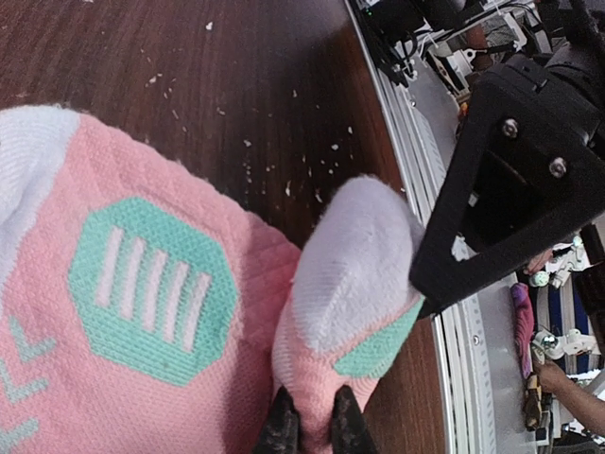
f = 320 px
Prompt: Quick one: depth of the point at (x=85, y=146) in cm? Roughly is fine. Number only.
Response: 7

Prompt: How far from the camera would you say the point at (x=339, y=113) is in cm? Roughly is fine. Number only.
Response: 21

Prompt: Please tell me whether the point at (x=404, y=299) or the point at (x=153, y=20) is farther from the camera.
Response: point at (x=153, y=20)

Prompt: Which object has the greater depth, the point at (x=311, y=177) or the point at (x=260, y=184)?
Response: point at (x=311, y=177)

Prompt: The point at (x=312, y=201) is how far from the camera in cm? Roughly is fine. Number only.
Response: 16

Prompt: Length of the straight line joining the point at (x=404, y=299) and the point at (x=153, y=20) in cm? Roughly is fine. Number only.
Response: 16

